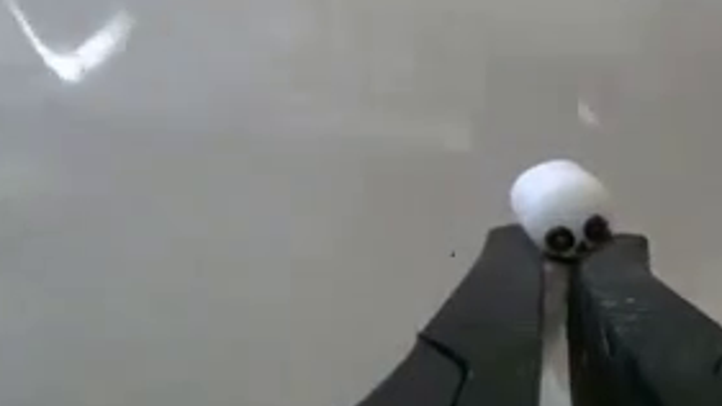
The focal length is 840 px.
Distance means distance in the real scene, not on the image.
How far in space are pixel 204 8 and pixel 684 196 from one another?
4.56 inches

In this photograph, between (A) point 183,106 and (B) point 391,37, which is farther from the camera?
(A) point 183,106

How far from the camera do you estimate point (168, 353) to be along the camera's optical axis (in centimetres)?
22.3

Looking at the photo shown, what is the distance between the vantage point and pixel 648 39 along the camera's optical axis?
0.162 metres

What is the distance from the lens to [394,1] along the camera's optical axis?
0.180 m

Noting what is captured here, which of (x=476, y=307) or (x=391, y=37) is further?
(x=391, y=37)

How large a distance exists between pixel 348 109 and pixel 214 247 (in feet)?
0.163

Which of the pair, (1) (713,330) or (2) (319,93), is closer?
(1) (713,330)

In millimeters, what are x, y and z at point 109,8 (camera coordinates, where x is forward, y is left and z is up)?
(207, 59, 47)

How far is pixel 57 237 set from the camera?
228 mm

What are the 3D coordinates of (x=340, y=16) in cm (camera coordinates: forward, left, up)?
(18.5, 0.4, 4.1)

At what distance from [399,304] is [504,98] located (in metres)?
0.054

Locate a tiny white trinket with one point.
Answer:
[558, 204]

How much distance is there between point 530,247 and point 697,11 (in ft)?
0.280

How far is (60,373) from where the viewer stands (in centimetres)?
23.8

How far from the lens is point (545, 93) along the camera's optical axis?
6.79 inches

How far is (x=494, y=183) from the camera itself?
0.181 meters

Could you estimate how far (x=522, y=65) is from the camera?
17.3 centimetres
